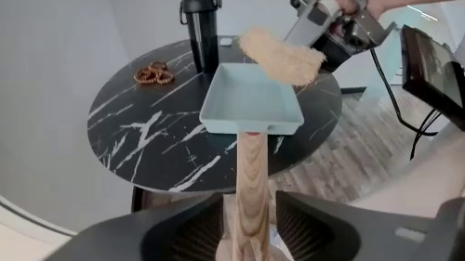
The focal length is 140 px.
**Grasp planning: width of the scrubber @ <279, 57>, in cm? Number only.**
3.8

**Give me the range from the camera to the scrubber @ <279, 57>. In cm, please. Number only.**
13.0

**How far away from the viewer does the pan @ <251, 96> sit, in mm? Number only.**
302

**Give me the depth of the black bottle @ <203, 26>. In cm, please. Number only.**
29.3

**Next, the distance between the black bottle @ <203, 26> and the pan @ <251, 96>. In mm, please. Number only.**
214

